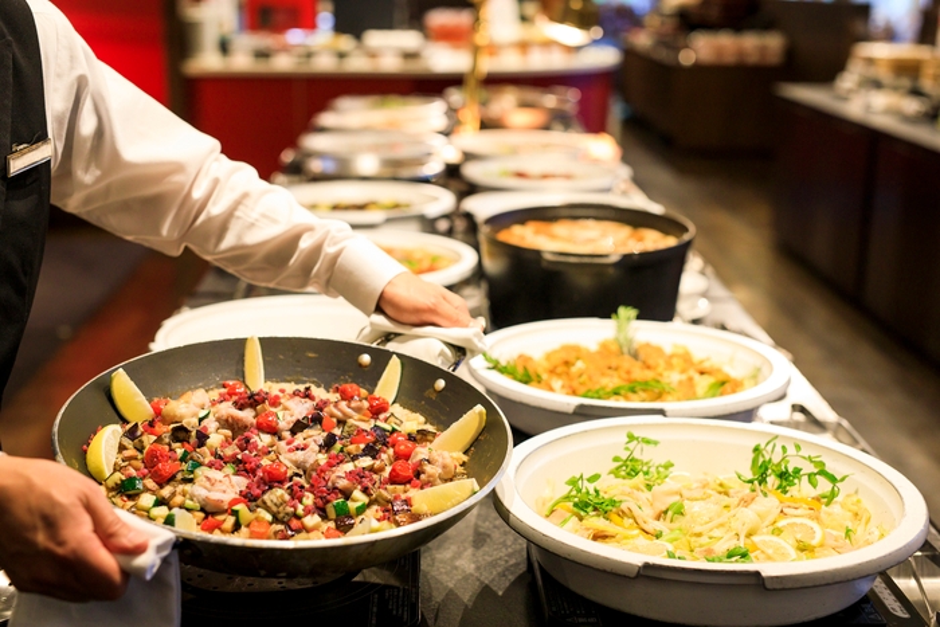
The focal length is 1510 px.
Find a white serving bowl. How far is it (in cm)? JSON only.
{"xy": [661, 334], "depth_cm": 169.7}
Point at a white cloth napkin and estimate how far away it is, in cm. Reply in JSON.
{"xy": [425, 340], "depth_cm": 145.7}
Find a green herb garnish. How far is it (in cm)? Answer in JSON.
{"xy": [788, 473], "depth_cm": 134.7}
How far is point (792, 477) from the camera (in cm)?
134.7
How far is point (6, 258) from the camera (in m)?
1.339
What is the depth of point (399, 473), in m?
1.225
